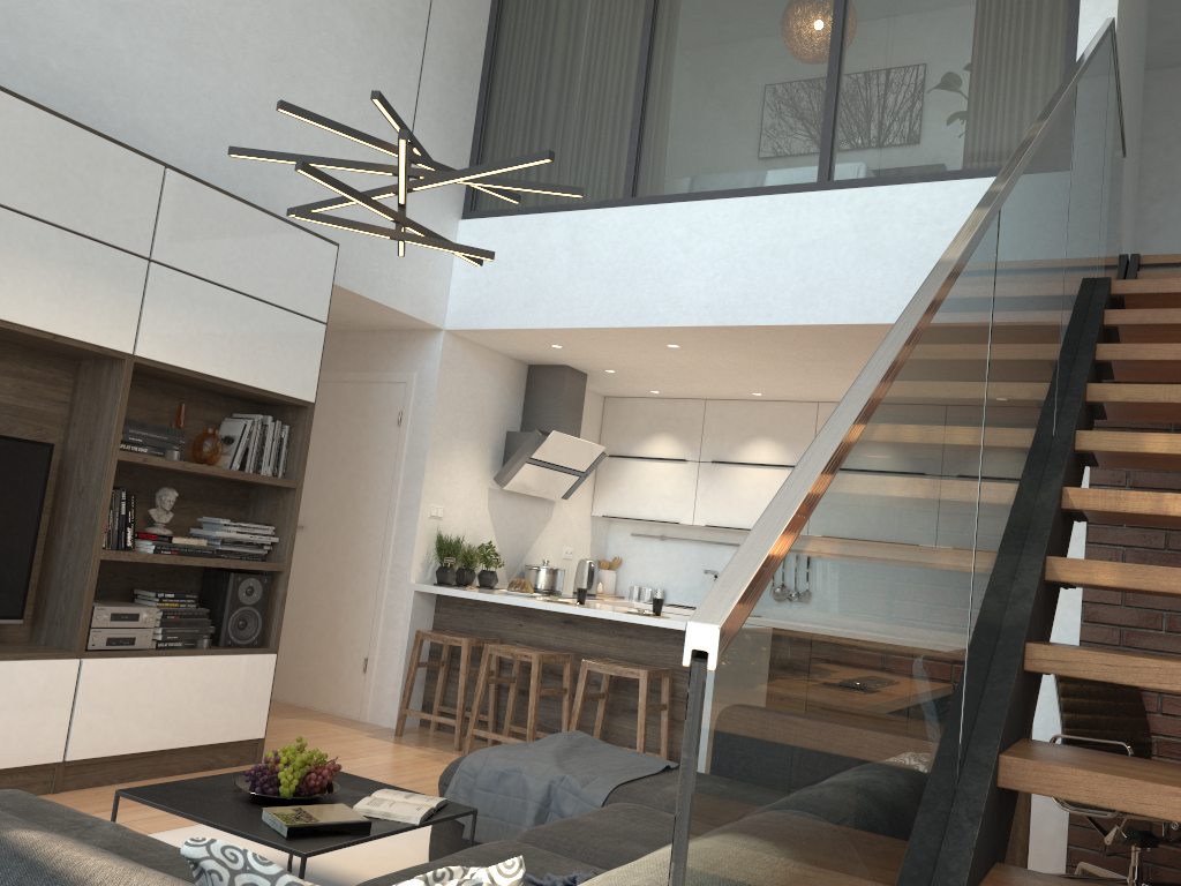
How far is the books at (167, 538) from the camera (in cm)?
443.2
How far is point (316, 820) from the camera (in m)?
2.615
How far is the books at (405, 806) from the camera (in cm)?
290.2
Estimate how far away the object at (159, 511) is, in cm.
447.2
